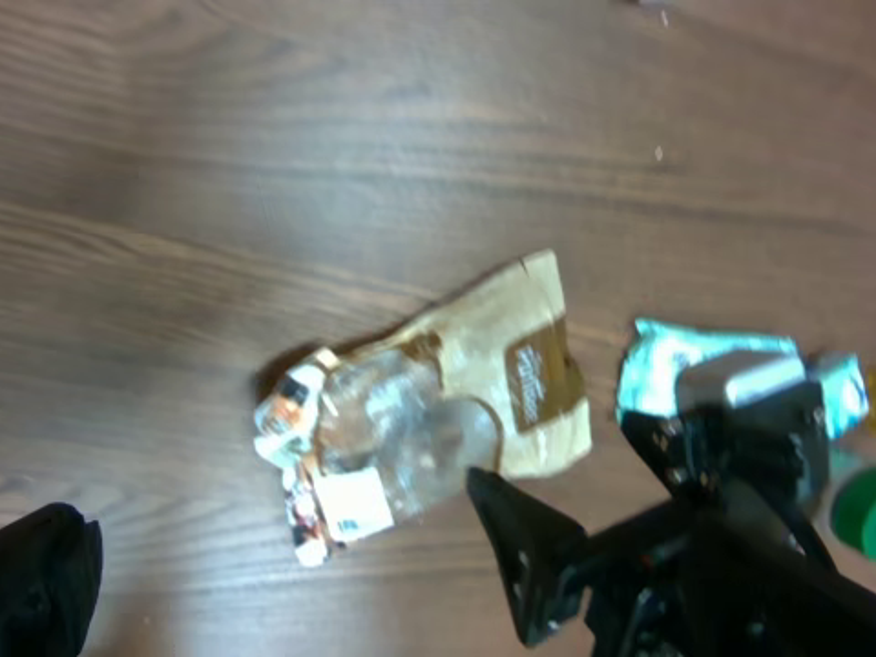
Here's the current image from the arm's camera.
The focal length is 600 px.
distance, fingertips to the packet at x=451, y=398 ... 11.1 inches
